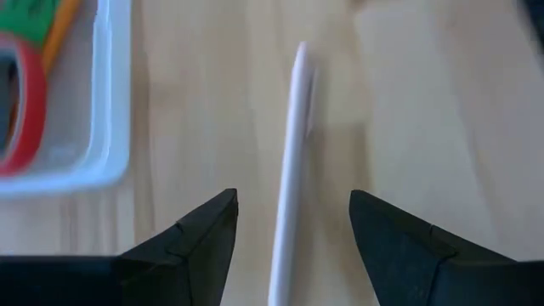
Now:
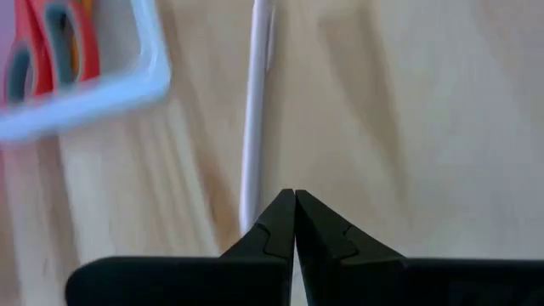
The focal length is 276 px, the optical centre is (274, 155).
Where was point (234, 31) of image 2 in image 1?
[210, 123]
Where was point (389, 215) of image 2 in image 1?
out of view
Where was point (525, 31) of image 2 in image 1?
[520, 197]
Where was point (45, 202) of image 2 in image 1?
out of view
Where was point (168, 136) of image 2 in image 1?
[109, 232]
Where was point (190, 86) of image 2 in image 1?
[148, 177]
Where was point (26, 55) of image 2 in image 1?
out of view
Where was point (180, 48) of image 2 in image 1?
[145, 130]
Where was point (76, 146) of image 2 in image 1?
out of view
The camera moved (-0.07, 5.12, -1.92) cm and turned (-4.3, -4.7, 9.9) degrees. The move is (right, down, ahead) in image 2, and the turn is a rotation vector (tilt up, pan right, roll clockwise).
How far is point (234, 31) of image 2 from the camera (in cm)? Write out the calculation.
Match in image 1: (210, 123)
Lens distortion: small
Corrected for the turn = (210, 123) rotated by (4.3, 4.7, -9.9) degrees = (227, 112)
Parallax in y = 112 - 31 = 81 px
Pixels from centre = 112 - 155 = -43 px
Depth = (focal length · move down - pixels from centre · move ahead) / parallax = (276 · 5.12 - (-43) · (-1.92)) / 81 = (1413.12 - 82.56) / 81 = 1330.56 / 81 = 16.4 cm
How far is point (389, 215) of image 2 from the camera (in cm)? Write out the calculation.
Match in image 1: out of view, so can't triangulate
Estimated depth ≈ 13.9 cm
